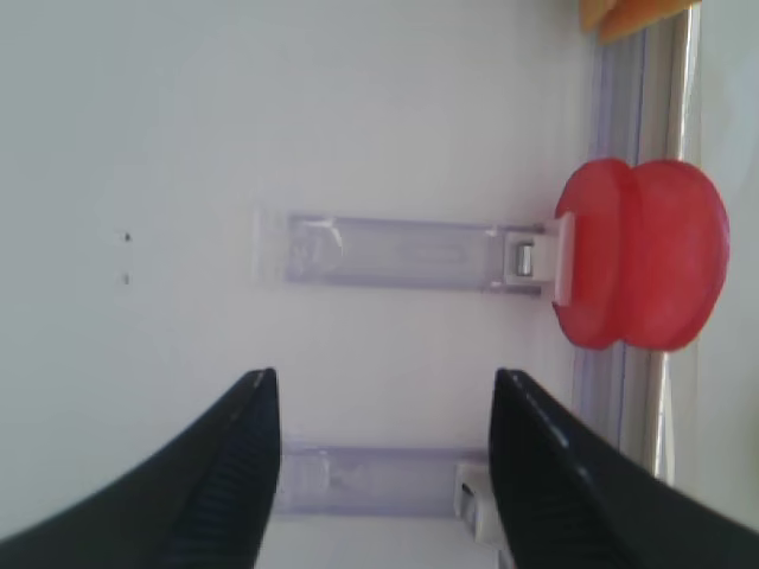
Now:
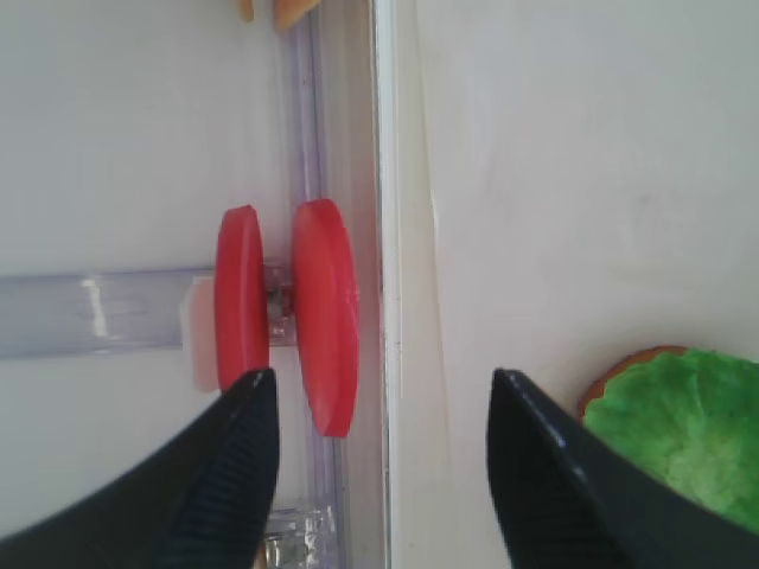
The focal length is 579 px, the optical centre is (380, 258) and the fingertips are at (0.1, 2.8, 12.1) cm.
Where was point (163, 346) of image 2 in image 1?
[473, 290]
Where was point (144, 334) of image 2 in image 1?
[459, 277]
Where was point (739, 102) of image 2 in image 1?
out of view
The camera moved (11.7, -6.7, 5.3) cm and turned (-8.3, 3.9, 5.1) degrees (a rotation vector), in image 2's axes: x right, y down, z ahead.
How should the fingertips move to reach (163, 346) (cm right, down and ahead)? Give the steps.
In image 1: (473, 290)
Lens distortion: small
Without the rotation = (473, 290) rotated by (8.3, -3.9, -5.1) degrees = (432, 199)
Disparity in x = 432 − 163 = 269 px
Pixels from centre = 432 − 380 = 52 px
Depth = (focal length × move right − pixels from centre × move ahead) / disparity = (579 × 11.7 − 52 × 5.3) / 269 = (6774.3 − 275.6) / 269 = 6498.7 / 269 = 24.2 cm
Right of the camera = (x − centre x) × depth / focal length = (163 − 380) × 24.2 / 579 = -9.1 cm
Down from the camera = (y − centre y) × depth / focal length = (346 − 258) × 24.2 / 579 = 3.7 cm
Offset = (right, down, depth) − fingertips = (-9.1, 3.7, 24.2) − (0.1, 2.8, 12.1) = (-9.2, 0.9, 12.1) cm
Between the fingers? no
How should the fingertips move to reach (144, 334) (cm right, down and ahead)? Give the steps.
In image 1: (459, 277)
Lens distortion: small
Without the rotation = (459, 277) rotated by (8.3, -3.9, -5.1) degrees = (417, 188)
Disparity in x = 417 − 144 = 273 px
Pixels from centre = 417 − 380 = 37 px
Depth = (focal length × move right − pixels from centre × move ahead) / disparity = (579 × 11.7 − 37 × 5.3) / 273 = (6774.3 − 196.1) / 273 = 6578.2 / 273 = 24.1 cm
Right of the camera = (x − centre x) × depth / focal length = (144 − 380) × 24.1 / 579 = -9.8 cm
Down from the camera = (y − centre y) × depth / focal length = (334 − 258) × 24.1 / 579 = 3.2 cm
Offset = (right, down, depth) − fingertips = (-9.8, 3.2, 24.1) − (0.1, 2.8, 12.1) = (-9.9, 0.4, 12.0) cm
Between the fingers? no
